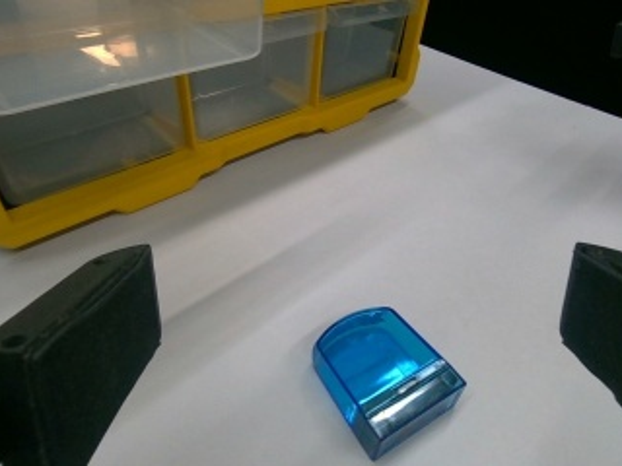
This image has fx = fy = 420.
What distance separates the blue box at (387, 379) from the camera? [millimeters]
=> 187mm
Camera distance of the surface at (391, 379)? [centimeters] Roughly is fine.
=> 19cm
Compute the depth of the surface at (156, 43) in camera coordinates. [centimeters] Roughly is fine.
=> 16cm
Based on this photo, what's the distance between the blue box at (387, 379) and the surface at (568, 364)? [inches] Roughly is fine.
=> 4in
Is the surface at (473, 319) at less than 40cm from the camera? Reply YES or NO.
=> YES
